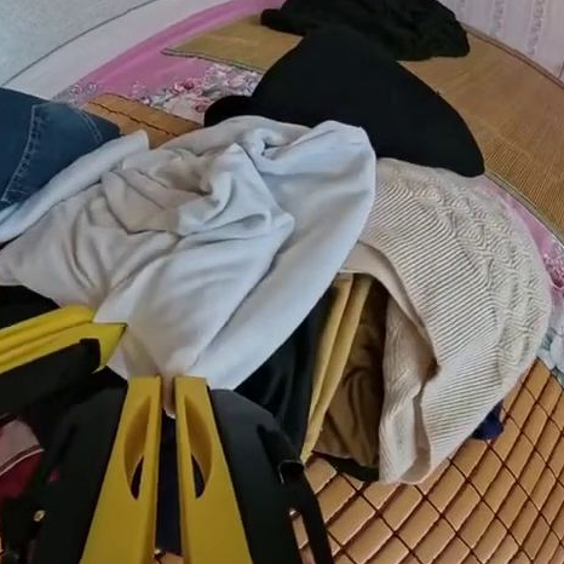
point 354,536 distance from viewpoint: 9 inches
point 435,458 to point 40,173 dist: 18 inches
farther target (point 40,173, point 358,550): Point 40,173
z offset point 5,176 from point 435,458: 2 inches
viewer distance to point 34,206: 12 inches
point 114,150 range from camera: 14 inches
